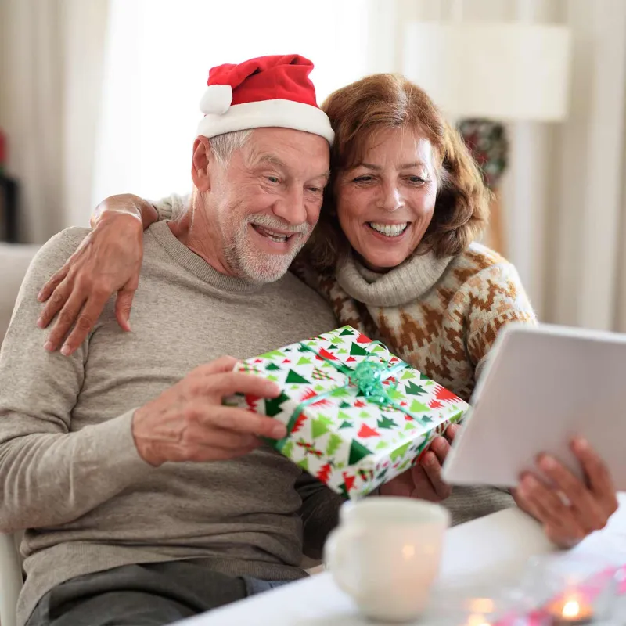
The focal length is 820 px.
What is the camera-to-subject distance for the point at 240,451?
3.49 ft

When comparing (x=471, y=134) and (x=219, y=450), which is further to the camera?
(x=471, y=134)

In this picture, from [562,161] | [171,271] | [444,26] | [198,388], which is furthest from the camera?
[562,161]

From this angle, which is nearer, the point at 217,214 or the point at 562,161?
the point at 217,214

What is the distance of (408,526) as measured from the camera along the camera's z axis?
2.39ft

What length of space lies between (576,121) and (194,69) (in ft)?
5.02

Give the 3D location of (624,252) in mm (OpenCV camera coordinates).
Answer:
(1179, -230, 3125)

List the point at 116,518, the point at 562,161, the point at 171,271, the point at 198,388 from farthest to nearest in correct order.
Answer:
the point at 562,161
the point at 171,271
the point at 116,518
the point at 198,388

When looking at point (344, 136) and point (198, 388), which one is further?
point (344, 136)

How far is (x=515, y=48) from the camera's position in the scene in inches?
108

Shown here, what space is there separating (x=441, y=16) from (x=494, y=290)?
85.2 inches

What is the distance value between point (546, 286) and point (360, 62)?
1.17 metres

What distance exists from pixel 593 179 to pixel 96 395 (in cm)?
235

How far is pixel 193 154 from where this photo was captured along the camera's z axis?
1.57 meters

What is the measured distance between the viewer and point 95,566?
1.14 m

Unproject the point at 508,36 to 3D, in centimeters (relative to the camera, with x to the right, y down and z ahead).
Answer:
(65, -92, 273)

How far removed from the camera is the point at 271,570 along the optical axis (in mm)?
1244

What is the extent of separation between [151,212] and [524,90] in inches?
66.1

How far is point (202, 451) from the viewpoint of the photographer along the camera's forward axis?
3.44 feet

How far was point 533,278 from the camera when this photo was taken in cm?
329

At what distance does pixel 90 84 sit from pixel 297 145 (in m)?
2.38

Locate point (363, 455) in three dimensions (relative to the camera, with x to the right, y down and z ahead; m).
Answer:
(0.06, 0.17, 0.98)

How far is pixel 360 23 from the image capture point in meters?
3.27
